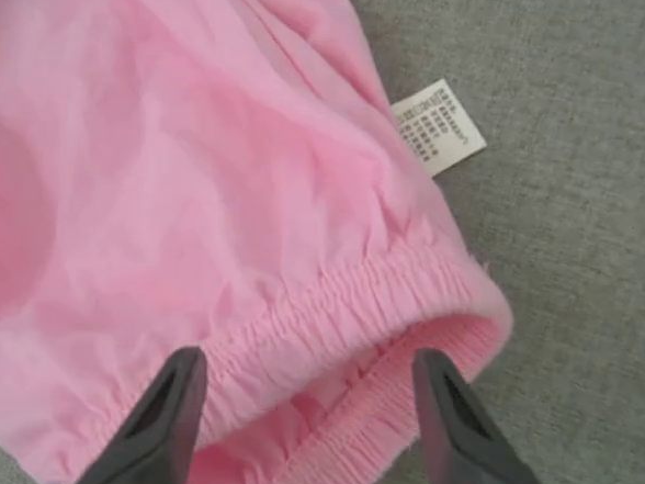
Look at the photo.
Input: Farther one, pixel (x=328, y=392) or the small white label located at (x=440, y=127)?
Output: the small white label located at (x=440, y=127)
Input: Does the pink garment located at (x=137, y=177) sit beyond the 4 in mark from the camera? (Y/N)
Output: Y
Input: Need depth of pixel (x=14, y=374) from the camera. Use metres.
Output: 0.145 m
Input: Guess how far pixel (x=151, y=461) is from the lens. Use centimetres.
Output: 7.6 cm
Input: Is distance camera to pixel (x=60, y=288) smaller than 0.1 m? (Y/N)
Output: N
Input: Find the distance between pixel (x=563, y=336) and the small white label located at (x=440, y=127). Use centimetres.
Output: 6.9 cm
